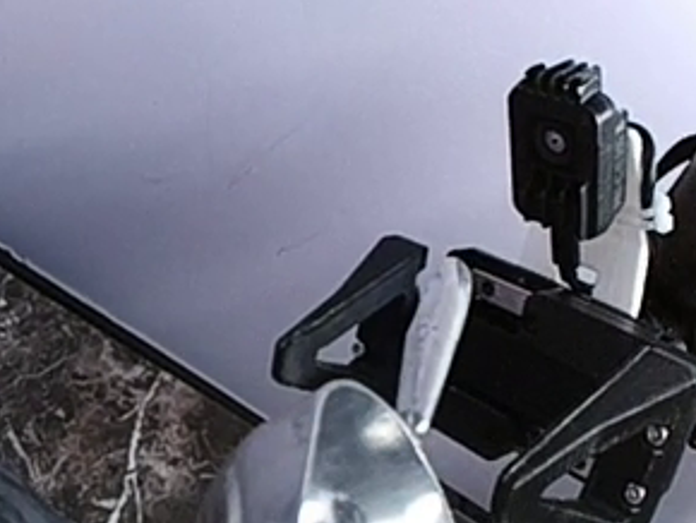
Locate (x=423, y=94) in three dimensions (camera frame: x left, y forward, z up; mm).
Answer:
(-57, 593, 120)

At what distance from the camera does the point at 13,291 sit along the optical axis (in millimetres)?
603

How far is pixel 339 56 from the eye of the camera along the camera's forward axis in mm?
587

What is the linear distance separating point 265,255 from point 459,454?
258mm

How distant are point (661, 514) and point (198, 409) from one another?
1.495ft

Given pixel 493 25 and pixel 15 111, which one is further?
pixel 15 111

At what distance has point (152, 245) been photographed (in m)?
0.68

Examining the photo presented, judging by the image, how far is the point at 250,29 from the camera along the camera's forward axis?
0.58 metres

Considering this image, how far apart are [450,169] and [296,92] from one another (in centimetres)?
12.6

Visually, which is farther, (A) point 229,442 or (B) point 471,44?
(A) point 229,442

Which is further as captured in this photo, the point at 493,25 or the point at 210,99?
the point at 210,99

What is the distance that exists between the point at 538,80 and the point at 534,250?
1.279 feet

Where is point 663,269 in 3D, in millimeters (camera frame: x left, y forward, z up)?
(-133, 331, 0)

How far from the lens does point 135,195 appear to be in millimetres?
656

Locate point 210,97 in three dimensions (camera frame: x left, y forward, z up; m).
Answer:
(0.101, 0.612, 0.125)

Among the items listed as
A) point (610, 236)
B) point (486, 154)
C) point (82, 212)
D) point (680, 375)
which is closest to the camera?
point (680, 375)

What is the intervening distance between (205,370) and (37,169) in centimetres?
23.3

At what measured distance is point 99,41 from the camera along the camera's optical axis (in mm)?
601

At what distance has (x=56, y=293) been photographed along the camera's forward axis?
649 millimetres

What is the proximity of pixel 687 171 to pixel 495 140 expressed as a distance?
278 millimetres

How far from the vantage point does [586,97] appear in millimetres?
244

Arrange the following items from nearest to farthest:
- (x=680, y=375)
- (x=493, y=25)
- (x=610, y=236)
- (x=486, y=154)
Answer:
(x=680, y=375)
(x=610, y=236)
(x=493, y=25)
(x=486, y=154)

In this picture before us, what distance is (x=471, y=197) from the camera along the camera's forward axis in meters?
0.62
